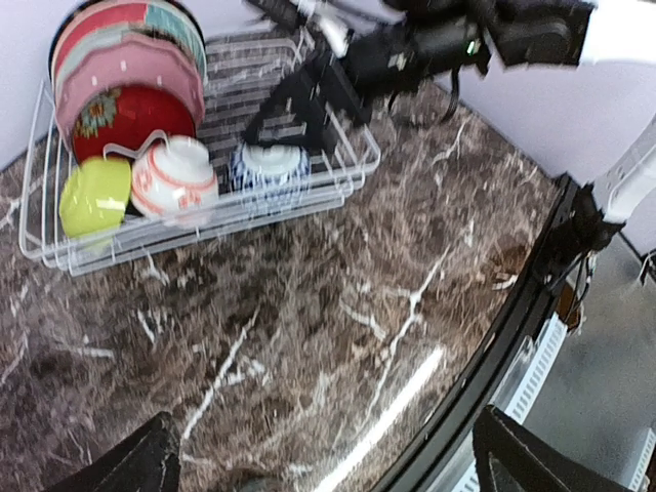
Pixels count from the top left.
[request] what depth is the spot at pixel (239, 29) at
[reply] 626 millimetres
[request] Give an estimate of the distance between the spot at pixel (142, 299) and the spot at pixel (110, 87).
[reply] 250 millimetres
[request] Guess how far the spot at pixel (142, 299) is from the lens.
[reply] 381 millimetres
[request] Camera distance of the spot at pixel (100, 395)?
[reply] 325 millimetres
